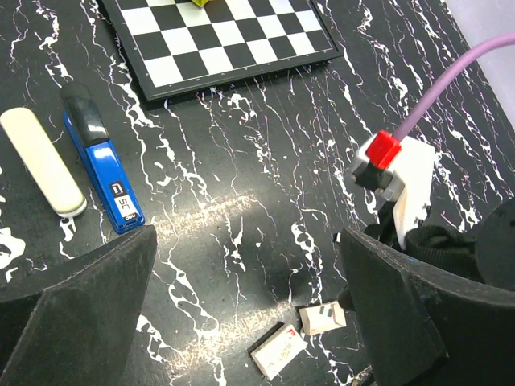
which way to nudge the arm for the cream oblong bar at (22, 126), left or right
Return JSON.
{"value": "left"}

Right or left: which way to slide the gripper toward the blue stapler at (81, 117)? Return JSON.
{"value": "left"}

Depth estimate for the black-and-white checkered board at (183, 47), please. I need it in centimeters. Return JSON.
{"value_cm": 39.2}

